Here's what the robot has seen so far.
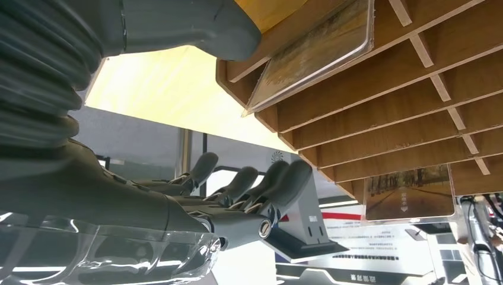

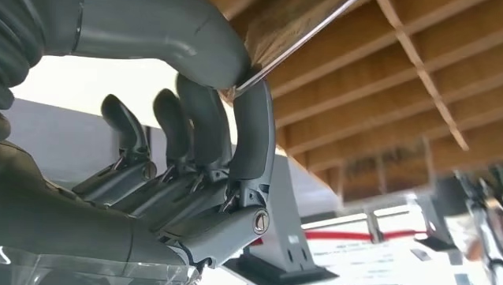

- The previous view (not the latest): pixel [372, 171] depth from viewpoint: 20 centimetres
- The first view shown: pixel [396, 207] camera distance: 18 centimetres
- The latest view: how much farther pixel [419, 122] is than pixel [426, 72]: 4 centimetres
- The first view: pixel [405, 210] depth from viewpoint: 17 centimetres
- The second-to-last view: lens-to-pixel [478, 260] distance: 145 centimetres
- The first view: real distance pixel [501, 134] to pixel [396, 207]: 7 centimetres
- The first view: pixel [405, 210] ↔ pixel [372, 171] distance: 4 centimetres
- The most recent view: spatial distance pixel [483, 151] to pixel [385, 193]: 7 centimetres
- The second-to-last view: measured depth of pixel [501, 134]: 15 centimetres
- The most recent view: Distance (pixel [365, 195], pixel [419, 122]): 6 centimetres
